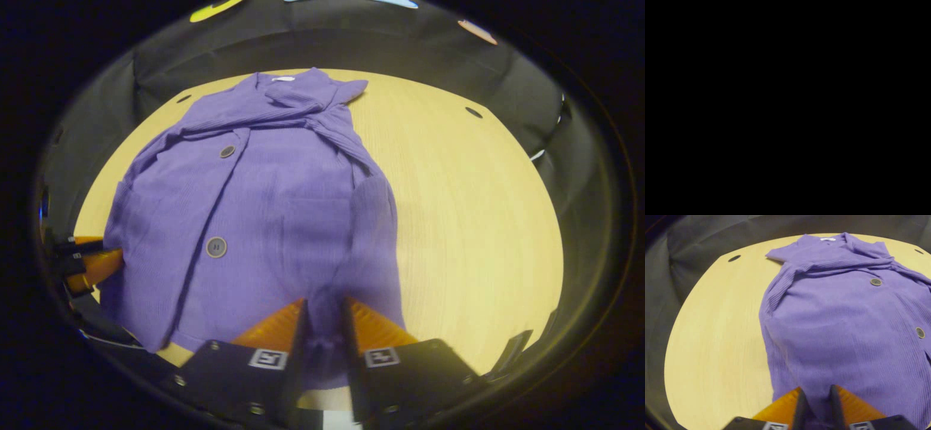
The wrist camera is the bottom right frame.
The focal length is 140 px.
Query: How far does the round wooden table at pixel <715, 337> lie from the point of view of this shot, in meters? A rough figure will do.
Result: It's 0.24 m away.
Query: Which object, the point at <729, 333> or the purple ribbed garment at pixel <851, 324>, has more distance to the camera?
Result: That's the point at <729, 333>.
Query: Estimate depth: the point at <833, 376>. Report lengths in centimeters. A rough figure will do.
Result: The camera is 14 cm from the point at <833, 376>.
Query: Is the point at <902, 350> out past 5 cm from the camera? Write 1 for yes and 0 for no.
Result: 1
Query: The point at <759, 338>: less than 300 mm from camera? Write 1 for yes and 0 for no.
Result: 1
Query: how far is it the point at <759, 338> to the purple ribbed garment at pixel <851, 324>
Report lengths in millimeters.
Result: 144 mm or so.
